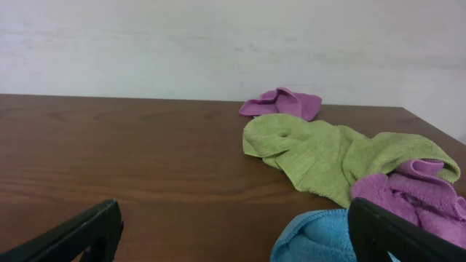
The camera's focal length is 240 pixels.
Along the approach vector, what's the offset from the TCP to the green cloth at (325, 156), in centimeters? 24.2 cm
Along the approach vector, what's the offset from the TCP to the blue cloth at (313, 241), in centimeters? 8.4 cm
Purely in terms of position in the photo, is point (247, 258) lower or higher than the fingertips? Lower
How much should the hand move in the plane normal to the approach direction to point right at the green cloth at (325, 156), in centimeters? Right: 14.4 cm and down: 11.5 cm
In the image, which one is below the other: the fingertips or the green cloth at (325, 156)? The fingertips
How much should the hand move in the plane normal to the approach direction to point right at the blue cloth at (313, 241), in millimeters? Right: 76 mm and down: 114 mm
